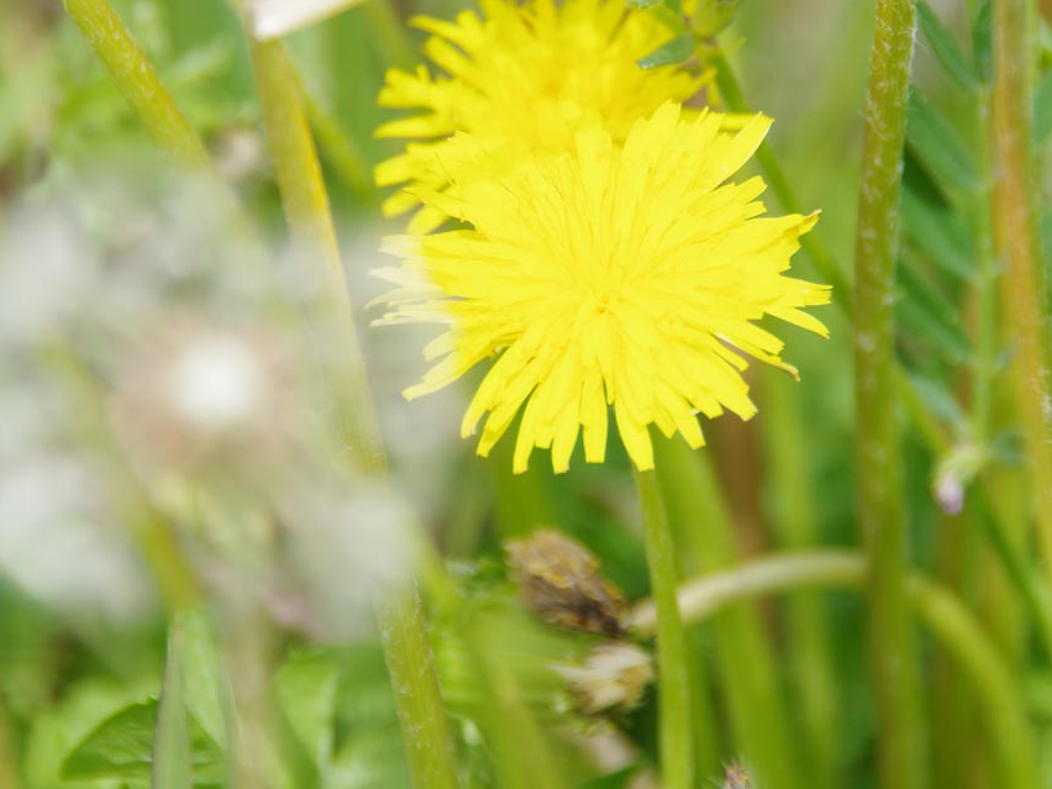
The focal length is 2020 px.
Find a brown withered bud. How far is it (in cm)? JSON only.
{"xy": [564, 583], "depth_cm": 20.8}
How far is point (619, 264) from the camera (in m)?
0.190
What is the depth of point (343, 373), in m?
0.175
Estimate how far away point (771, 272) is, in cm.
18.3
